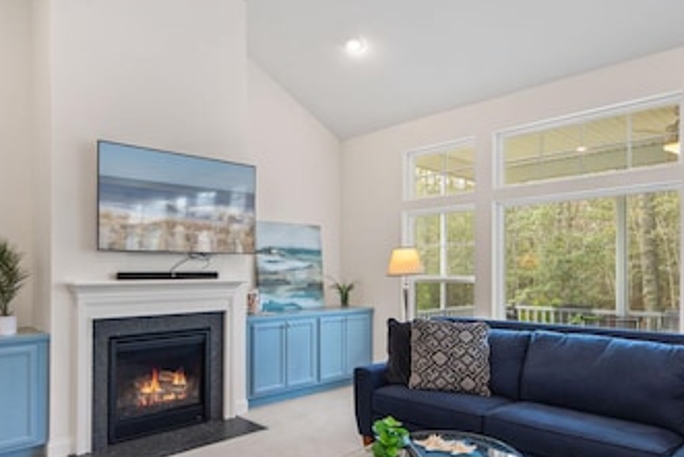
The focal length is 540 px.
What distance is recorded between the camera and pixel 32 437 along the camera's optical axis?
3.15 metres

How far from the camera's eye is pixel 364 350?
223 inches

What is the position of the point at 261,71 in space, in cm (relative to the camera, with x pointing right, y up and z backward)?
(-86, 158, -548)

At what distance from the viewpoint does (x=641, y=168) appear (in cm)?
436

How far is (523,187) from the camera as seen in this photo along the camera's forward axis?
4949 millimetres

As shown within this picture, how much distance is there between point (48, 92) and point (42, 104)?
15 cm

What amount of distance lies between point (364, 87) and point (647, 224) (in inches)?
106

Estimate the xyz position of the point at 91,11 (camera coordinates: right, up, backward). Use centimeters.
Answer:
(-177, 151, -367)

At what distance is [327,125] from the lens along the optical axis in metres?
6.13

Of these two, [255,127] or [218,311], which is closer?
[218,311]

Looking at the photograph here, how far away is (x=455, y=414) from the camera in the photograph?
314cm

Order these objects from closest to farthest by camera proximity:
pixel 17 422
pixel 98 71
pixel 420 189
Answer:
pixel 17 422, pixel 98 71, pixel 420 189

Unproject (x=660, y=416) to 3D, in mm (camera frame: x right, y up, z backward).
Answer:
(1594, -970, -2868)

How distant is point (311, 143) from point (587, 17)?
2.86 metres

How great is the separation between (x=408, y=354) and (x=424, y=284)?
213 cm

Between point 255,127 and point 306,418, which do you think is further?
point 255,127

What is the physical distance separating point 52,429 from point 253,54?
3.78 m

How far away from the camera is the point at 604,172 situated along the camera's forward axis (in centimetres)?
458

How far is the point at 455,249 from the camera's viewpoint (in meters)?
5.53

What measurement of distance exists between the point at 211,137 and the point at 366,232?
229 cm

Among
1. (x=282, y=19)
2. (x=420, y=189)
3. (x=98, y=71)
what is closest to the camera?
(x=98, y=71)

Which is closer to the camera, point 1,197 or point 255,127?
point 1,197

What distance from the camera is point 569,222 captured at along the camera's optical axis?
479 cm
